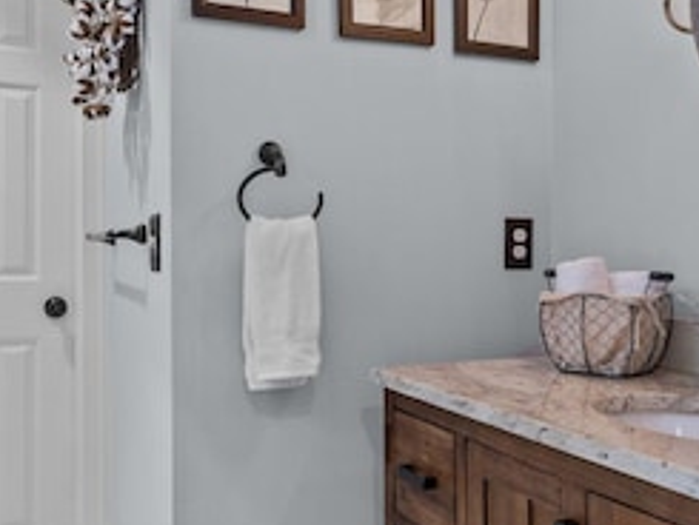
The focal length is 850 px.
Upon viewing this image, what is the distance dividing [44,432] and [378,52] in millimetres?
1694

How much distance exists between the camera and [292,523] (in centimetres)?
182

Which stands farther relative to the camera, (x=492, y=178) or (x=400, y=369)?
(x=492, y=178)

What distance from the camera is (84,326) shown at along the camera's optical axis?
110 inches

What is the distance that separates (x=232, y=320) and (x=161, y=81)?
1.72 feet

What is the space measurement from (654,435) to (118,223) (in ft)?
5.76

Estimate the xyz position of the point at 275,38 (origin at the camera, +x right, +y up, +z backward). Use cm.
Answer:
(-15, 47, -179)

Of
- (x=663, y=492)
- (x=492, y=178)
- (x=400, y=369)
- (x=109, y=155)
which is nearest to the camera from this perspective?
(x=663, y=492)

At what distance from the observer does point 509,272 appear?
6.63 feet

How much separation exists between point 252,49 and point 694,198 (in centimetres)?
95

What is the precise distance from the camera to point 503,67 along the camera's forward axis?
2.01m

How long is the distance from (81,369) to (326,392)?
124 centimetres

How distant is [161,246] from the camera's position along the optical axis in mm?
1812

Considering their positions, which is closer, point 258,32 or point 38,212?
point 258,32

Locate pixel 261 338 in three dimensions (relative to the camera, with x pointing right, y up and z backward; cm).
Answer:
(-17, -15, -172)

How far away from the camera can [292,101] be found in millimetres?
1800

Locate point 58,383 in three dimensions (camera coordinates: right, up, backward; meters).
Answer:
(-0.92, -0.39, -2.79)

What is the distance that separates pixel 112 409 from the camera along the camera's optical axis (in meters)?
2.68

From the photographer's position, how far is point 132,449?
2260mm

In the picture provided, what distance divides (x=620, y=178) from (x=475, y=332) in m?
0.48

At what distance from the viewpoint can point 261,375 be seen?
5.64ft

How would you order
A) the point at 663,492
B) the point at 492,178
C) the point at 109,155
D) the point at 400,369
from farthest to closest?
the point at 109,155
the point at 492,178
the point at 400,369
the point at 663,492

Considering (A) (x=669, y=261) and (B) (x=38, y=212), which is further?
(B) (x=38, y=212)
